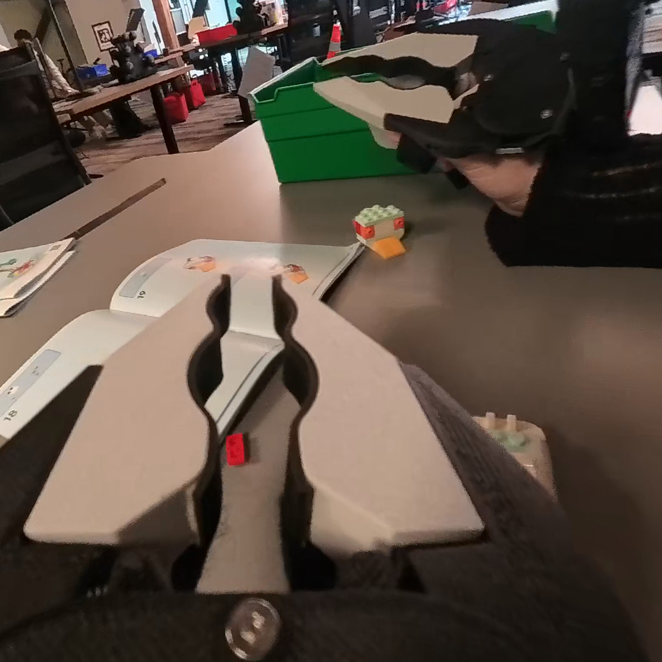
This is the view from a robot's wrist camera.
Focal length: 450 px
(1) I want to know how far the green bin at pixel (313, 143) is from the camera. (in mm) Roughly is fine.
Solution: 478 millimetres
(2) How far is the open instruction booklet at pixel (163, 287) from where the picture was taken in mm? Roughly is fine.
Solution: 335 millimetres
(3) Let me check the distance from the green bin at pixel (313, 143) to the surface at (266, 286). (in mm) Roughly is fine.
Solution: 235 millimetres
(4) what is distance of the surface at (583, 417) to the camera
(in mm) Roughly is fine.
Solution: 215 millimetres
(5) How far does the surface at (132, 659) lie from the point of view of this shot in mm? Roughly is fine.
Solution: 45 millimetres
(6) Depth-wise, the grey table at pixel (533, 368) or the surface at (437, 226): which comes first?
Solution: the grey table at pixel (533, 368)
(7) Need depth of the small red brick at pixel (237, 450) from the camera. (in mm) Roughly is fine.
Solution: 210 millimetres
(8) Please tell me the depth of the surface at (266, 286) as seen from the camera. (in mm) Roughly is fine.
Solution: 319 millimetres
